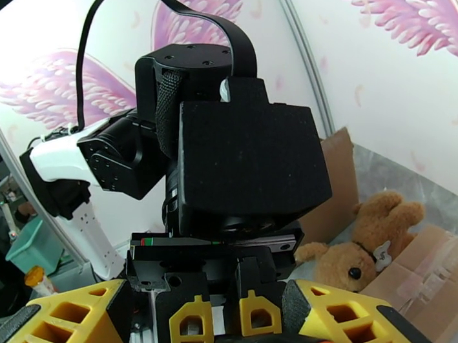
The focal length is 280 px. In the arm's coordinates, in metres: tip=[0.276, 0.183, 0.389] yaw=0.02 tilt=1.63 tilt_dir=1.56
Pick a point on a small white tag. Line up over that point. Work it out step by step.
Small white tag: pixel (381, 254)
Where the gripper would land: (242, 333)
Offset right in the image ≈ 0.184 m
Offset up in the image ≈ 0.192 m
Image right, in the arm's axes = (cos(yaw), sin(yaw)) = (cos(0.02), sin(0.02)) = (1.000, 0.020)
Image up, in the arm's axes = (-sin(yaw), cos(yaw)) = (-0.020, 1.000)
Move = offset right × image right + offset up × image up = 0.184 × (1.000, 0.020) + 0.192 × (-0.020, 1.000) = (0.180, 0.196) m
Goal = tip + move = (0.276, 0.183) + (0.180, 0.196) = (0.456, 0.379) m
Length of the move = √(0.180² + 0.196²) = 0.266 m
Lined up to begin with (within 0.02 m)? 0.266 ≥ 0.02, so no
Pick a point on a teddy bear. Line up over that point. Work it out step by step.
Teddy bear: pixel (347, 266)
Where the gripper would land: (242, 333)
Offset right in the image ≈ 0.117 m
Offset up in the image ≈ 0.184 m
Image right, in the arm's axes = (cos(yaw), sin(yaw)) = (cos(0.02), sin(0.02)) = (1.000, 0.020)
Image up, in the arm's axes = (-sin(yaw), cos(yaw)) = (-0.020, 1.000)
Move = offset right × image right + offset up × image up = 0.117 × (1.000, 0.020) + 0.184 × (-0.020, 1.000) = (0.113, 0.186) m
Goal = tip + move = (0.276, 0.183) + (0.113, 0.186) = (0.389, 0.369) m
Length of the move = √(0.113² + 0.186²) = 0.218 m
Lined up to begin with (within 0.02 m)? 0.218 ≥ 0.02, so no
